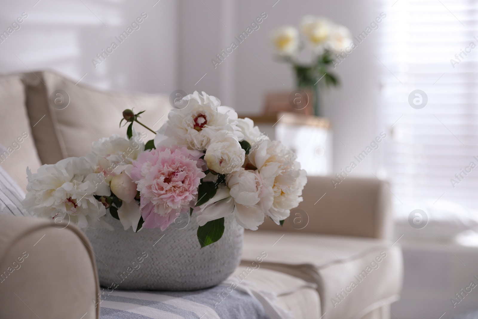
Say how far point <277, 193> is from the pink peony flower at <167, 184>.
0.21 m.
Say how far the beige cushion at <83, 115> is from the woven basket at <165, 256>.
0.74 m.
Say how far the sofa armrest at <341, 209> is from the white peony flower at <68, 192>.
1.25 m.
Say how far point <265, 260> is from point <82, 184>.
0.68 m.
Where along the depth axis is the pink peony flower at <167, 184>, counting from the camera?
1.13 m.
